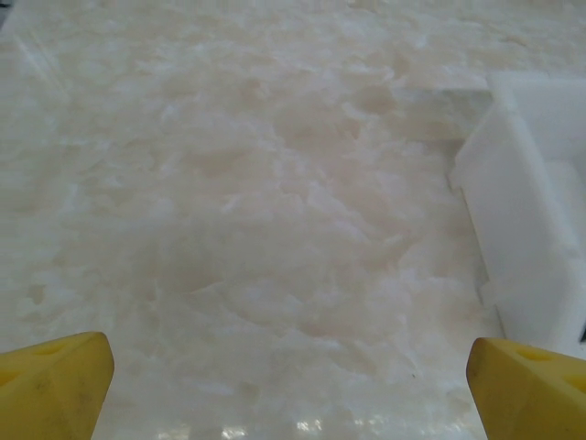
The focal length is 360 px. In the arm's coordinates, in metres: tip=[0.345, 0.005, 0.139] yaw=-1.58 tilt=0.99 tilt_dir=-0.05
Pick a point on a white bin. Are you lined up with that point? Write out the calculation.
White bin: at (519, 171)
Spot straight below the gripper: (274, 398)
Offset right in the picture ≈ 0.131 m
Offset up in the picture ≈ 0.108 m
Picture right, in the arm's axes = (cos(yaw), sin(yaw)) = (cos(-1.58), sin(-1.58)) = (-0.009, -1.000)
Picture up, in the arm's axes = (-sin(yaw), cos(yaw)) = (1.000, -0.009)
Move = offset right * picture right + offset up * picture up = 0.131 * (-0.009, -1.000) + 0.108 * (1.000, -0.009) = (0.107, -0.132) m
Goal = tip + move = (0.345, 0.005) + (0.107, -0.132) = (0.452, -0.127) m
Length of the move = sqrt(0.107^2 + (-0.132)^2) = 0.170 m
Lined up (within 0.02 m)? 0.170 >= 0.02, so no
